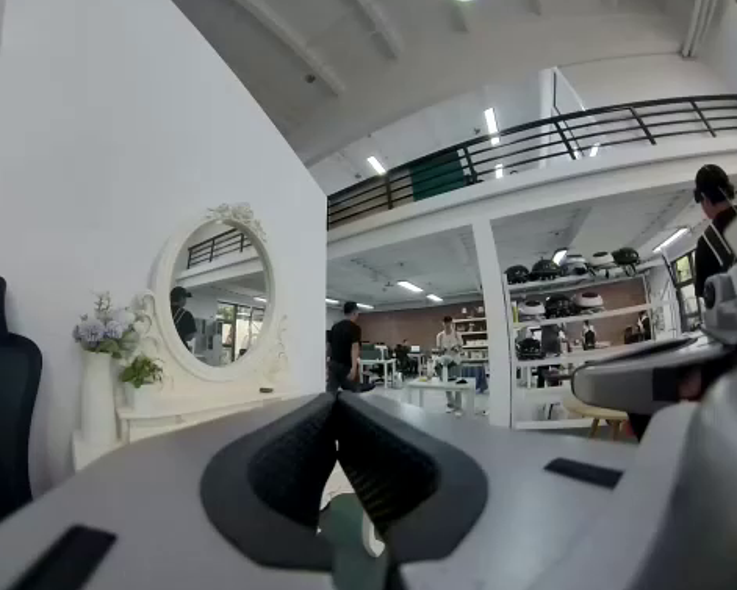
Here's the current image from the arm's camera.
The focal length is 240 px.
Question: So how far away from us is pixel (x=124, y=321) in this picture in metres?
Answer: Estimated at 0.39 m.

Question: Is the camera more than 10 m away from pixel (x=490, y=118)?
Answer: No.

Question: How far into the scene is pixel (x=340, y=66), counting from the camera in metres?
Answer: The depth is 3.12 m.

Question: Find out if pixel (x=474, y=282) is farther than 8.1 m from the camera
Answer: No.

